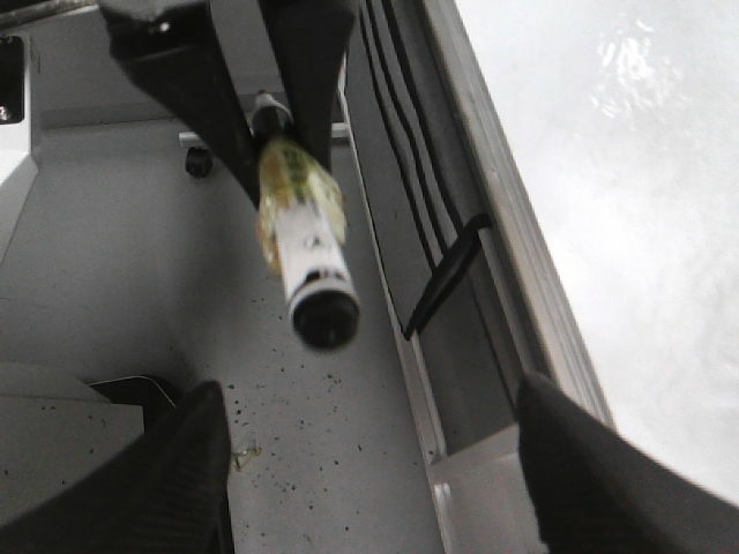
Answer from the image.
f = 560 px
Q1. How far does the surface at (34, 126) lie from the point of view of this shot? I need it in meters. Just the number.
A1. 0.403

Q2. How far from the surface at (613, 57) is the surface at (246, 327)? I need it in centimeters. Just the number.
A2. 96.0

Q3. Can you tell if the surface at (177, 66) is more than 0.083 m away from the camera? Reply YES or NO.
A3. YES

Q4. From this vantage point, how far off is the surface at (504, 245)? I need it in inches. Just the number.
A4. 12.5

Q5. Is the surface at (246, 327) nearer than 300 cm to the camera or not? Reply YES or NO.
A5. YES

